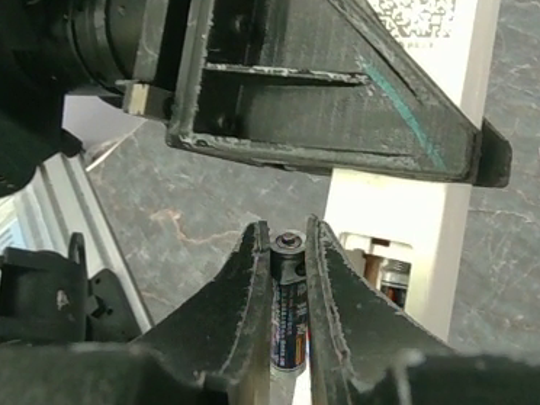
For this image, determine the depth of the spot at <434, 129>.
15.5 centimeters from the camera.

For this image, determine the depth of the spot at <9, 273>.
43.3 centimeters from the camera.

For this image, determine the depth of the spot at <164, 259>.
58.7 centimeters from the camera.

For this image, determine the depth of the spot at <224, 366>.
6.9 centimeters from the camera.

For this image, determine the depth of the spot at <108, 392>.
3.3 centimeters from the camera.

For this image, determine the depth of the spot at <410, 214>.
16.4 centimeters from the camera.

